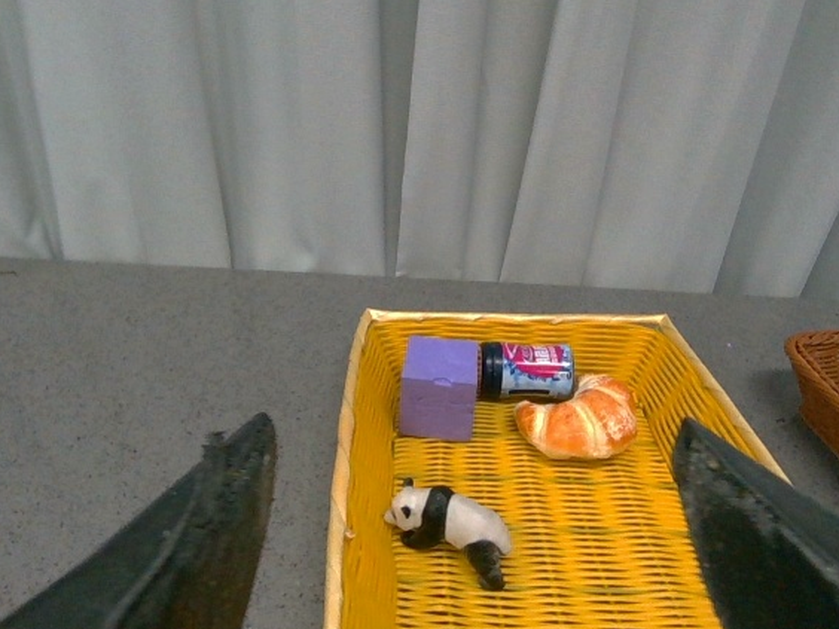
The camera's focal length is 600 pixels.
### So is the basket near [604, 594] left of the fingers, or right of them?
right

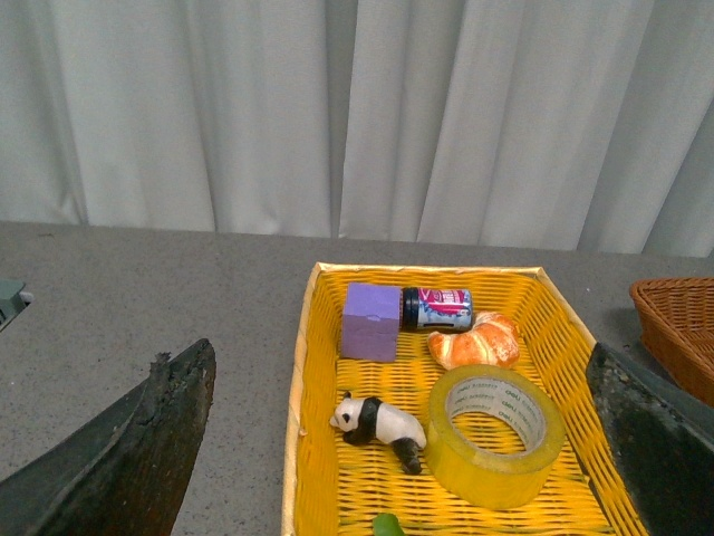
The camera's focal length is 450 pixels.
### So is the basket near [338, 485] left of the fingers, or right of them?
left

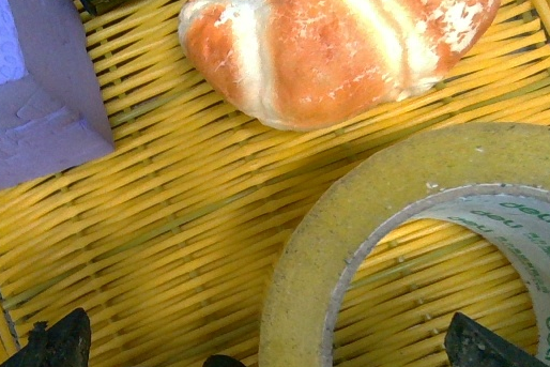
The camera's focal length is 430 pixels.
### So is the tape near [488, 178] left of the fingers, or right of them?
right

